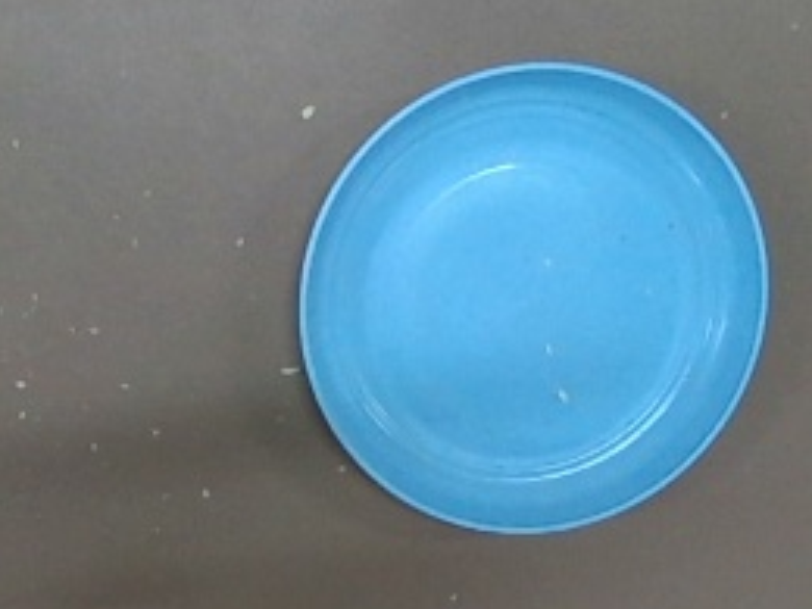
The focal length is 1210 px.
Operator: For this image, determine the depth of the blue plate. (Unit: centimeters)
Robot: 52.4 cm or so.
Operator: teleop here, will the blue plate fit between the pads at 40 cm open? Return a boolean.
Robot: true
